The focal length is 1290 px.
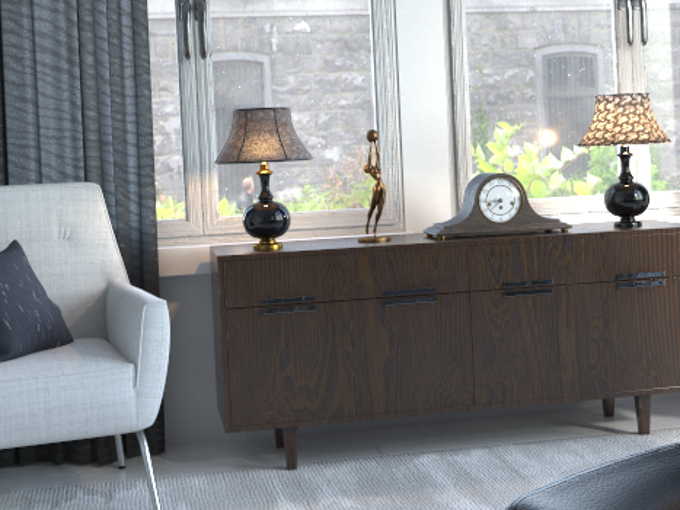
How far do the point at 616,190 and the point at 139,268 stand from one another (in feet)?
4.70

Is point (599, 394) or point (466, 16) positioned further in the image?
point (466, 16)

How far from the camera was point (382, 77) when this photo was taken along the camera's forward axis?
4041mm

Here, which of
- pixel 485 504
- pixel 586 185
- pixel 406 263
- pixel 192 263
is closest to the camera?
pixel 485 504

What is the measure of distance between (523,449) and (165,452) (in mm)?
1073

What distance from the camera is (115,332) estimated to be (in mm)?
3497

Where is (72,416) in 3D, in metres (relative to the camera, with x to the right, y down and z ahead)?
(-0.64, 0.38, 3.19)

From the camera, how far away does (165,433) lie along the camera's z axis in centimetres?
403

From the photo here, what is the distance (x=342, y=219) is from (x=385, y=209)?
0.45 feet

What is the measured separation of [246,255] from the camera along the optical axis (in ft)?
11.6

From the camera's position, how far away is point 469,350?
3.65m

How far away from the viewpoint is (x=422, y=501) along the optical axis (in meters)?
3.25

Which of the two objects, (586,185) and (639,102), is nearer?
(639,102)

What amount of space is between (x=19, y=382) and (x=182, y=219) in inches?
38.2

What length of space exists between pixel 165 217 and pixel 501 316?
1091 mm

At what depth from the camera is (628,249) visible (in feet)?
12.1

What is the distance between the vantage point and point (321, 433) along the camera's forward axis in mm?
4079

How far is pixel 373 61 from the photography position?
13.3ft

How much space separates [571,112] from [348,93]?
74cm

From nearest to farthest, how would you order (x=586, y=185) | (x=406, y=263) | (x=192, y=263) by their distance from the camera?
(x=406, y=263) → (x=192, y=263) → (x=586, y=185)

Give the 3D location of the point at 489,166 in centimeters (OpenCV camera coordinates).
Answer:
(49, -28, 415)

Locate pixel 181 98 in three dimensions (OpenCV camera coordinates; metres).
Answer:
(-0.49, -0.48, 3.96)

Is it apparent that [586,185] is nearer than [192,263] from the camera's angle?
No
